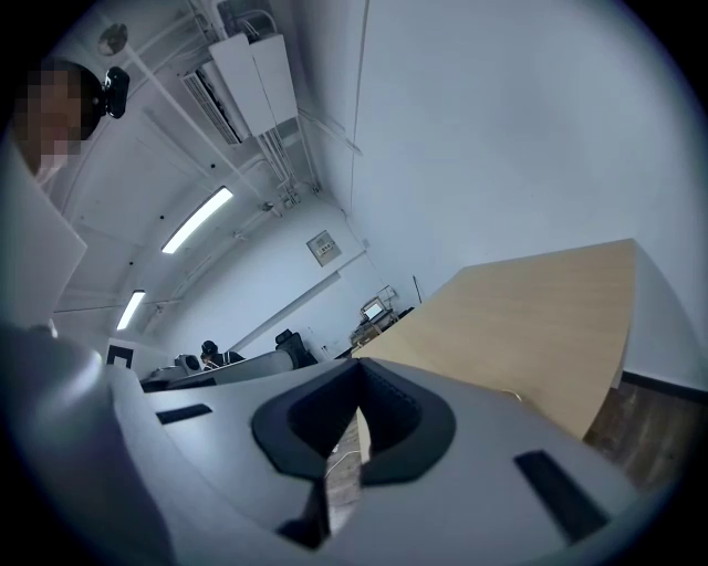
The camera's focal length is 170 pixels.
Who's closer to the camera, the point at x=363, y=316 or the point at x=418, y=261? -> The point at x=418, y=261
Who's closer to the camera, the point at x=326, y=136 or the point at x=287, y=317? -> The point at x=326, y=136
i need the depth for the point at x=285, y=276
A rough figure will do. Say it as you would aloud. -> Three hundred twenty-five centimetres
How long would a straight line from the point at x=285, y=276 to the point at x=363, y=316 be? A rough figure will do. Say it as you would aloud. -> One hundred seventy-five centimetres
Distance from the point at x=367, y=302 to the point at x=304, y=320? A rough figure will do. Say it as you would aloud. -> One hundred thirty-four centimetres
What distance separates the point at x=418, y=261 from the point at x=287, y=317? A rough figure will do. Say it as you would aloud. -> Two hundred seventy-eight centimetres
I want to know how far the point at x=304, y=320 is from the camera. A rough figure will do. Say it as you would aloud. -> Three hundred twenty-nine centimetres
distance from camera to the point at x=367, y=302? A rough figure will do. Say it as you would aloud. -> Three hundred twenty-five centimetres
